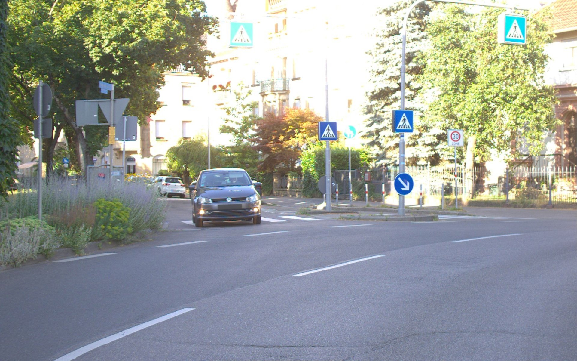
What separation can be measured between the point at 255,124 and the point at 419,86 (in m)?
32.3

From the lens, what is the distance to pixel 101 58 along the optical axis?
124 feet

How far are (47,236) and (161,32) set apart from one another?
20894mm

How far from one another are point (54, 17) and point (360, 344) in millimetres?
32654

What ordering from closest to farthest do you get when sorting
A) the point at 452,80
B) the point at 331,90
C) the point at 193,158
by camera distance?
the point at 452,80 → the point at 331,90 → the point at 193,158

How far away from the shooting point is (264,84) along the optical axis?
80.0 meters

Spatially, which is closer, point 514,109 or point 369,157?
point 514,109

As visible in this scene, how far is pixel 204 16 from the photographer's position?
137 feet

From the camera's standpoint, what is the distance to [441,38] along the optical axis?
157 feet

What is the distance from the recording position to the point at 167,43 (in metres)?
36.6

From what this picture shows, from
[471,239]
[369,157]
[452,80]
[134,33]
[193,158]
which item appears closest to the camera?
[471,239]

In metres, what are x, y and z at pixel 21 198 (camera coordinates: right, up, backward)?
(-4.95, -0.39, -19.23)

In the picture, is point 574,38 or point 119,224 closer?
point 119,224

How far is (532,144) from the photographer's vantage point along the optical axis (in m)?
46.4

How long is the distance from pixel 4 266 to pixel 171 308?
18.5 ft

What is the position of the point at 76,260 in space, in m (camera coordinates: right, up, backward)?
(-3.16, -1.25, -15.47)

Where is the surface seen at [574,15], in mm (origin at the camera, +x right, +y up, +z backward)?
(12625, 7033, -45185)

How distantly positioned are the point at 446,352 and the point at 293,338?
134 cm

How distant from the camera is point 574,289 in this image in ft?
38.9

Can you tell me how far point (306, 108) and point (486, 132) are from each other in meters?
25.8

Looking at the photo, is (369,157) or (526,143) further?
(369,157)

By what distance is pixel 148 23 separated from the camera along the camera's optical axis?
1433 inches

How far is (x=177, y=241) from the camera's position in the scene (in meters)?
19.2
